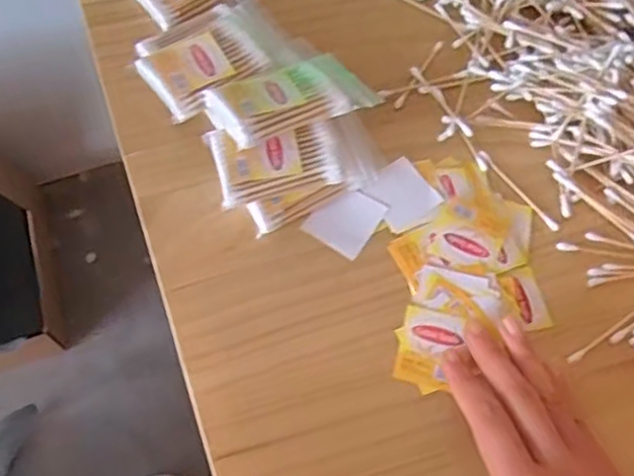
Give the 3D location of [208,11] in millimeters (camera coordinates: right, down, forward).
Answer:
(-78, -163, 452)

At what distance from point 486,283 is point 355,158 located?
0.109 m

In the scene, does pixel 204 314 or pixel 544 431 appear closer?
pixel 544 431

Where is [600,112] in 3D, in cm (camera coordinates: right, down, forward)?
(18.2, -8.0, 40.4)

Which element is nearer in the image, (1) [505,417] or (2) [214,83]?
(1) [505,417]

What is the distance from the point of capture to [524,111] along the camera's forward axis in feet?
1.423

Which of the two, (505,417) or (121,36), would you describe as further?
(121,36)

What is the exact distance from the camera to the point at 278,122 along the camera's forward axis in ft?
1.214

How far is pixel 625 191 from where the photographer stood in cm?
40.7

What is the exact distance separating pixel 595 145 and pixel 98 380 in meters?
0.695

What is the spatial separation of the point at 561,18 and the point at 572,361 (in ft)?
0.874

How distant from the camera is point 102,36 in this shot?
45.3 centimetres

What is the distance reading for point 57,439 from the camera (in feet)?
2.643

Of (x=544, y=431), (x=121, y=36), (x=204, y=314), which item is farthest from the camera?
(x=121, y=36)

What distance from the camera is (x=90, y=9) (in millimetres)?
465

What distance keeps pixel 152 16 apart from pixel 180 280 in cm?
20.9

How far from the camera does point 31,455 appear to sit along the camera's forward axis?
31.17 inches

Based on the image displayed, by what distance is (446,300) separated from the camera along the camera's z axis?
36.5cm

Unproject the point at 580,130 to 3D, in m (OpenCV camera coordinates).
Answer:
(0.174, -0.071, 0.414)

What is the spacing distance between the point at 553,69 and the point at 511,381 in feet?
0.732

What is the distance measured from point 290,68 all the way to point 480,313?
0.638 feet

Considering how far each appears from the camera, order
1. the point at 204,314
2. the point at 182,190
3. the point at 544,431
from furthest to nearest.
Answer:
the point at 182,190
the point at 204,314
the point at 544,431

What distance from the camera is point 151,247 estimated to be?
0.378m
